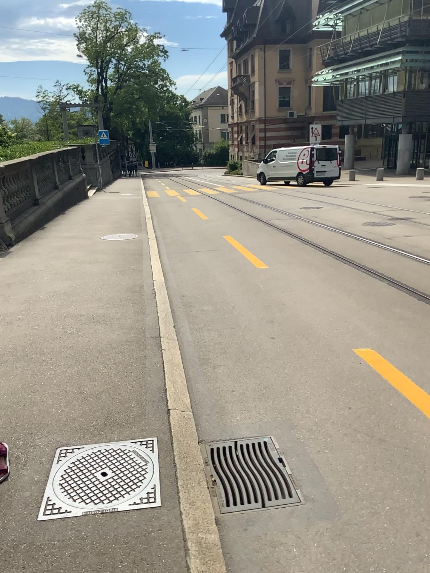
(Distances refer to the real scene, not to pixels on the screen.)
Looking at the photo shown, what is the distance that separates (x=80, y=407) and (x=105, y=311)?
1857mm

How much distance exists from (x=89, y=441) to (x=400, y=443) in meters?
1.65

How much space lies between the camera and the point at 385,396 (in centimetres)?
304

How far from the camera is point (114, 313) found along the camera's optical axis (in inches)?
179

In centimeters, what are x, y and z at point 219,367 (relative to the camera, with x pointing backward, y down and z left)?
(-350, 64, -4)

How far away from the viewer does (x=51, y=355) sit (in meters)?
3.58

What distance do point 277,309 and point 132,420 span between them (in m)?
2.28

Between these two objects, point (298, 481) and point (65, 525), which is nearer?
point (65, 525)

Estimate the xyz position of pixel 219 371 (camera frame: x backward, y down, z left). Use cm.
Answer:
(-343, 66, -4)

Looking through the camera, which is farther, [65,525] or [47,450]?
[47,450]

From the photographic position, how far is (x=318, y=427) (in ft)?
8.92

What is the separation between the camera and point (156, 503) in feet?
6.73

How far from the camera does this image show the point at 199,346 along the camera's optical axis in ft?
12.6

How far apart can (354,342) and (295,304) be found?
0.94m

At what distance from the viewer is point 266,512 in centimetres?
209

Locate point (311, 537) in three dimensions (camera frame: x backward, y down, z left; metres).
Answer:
(-1.95, 1.05, -0.40)

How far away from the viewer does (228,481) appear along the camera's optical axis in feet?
7.59

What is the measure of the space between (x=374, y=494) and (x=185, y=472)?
87cm

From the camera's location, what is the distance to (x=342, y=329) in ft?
13.5

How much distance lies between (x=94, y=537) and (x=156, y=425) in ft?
2.62
